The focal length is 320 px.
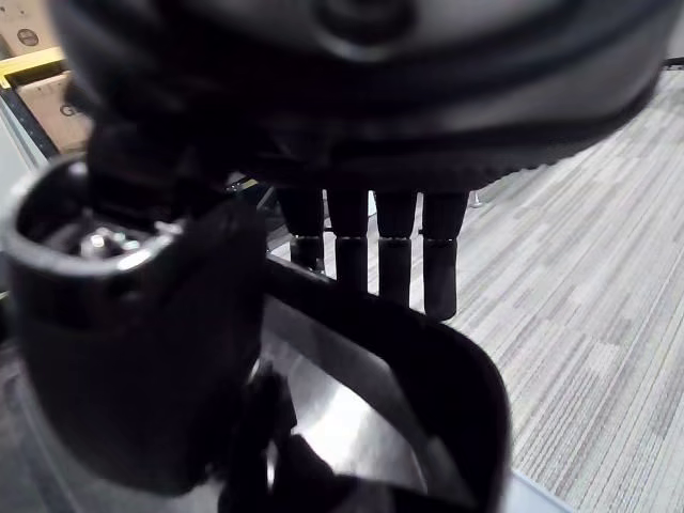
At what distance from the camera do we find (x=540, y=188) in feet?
3.80

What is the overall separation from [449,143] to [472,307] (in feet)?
2.76

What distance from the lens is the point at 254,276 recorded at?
6.6 centimetres

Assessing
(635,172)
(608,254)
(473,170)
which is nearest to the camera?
(473,170)

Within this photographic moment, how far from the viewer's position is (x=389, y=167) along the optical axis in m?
0.06

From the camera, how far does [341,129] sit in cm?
5.5

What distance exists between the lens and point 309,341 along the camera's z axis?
6.9 cm

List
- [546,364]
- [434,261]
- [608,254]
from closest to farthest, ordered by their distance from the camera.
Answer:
[434,261]
[546,364]
[608,254]

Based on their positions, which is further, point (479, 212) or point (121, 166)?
point (479, 212)

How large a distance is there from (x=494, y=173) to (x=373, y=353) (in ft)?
0.15

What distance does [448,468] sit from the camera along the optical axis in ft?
0.18

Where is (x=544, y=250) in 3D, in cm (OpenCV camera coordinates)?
(54.6, -3.9, 91.4)

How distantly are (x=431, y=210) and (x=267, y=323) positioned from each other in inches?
3.02

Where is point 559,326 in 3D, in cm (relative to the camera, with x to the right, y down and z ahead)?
(46.4, 13.7, 72.3)

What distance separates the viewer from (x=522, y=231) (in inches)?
39.47

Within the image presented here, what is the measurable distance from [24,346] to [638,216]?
123.1 cm

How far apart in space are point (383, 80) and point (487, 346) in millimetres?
780

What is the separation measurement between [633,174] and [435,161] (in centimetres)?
138.8

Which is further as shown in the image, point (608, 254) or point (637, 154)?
point (637, 154)

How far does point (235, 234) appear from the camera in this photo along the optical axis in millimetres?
62

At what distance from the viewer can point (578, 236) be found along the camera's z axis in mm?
917

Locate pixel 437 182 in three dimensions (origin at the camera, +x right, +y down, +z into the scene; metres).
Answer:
(0.019, -0.018, 0.072)

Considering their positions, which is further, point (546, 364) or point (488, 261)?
point (488, 261)
